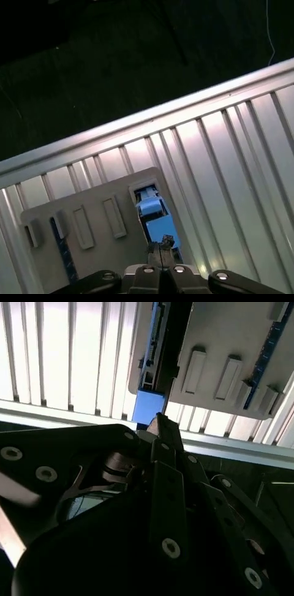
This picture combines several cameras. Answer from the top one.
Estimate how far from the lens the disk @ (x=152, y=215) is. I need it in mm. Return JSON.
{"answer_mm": 191}
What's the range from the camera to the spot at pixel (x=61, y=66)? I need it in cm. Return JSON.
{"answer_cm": 117.4}
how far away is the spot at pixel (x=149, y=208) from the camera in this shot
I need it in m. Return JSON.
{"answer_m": 0.188}
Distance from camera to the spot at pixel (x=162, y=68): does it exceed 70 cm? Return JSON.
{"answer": true}
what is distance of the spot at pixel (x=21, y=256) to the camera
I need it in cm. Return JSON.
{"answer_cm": 33.6}
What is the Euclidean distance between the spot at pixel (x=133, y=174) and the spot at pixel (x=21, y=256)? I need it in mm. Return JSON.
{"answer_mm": 196}
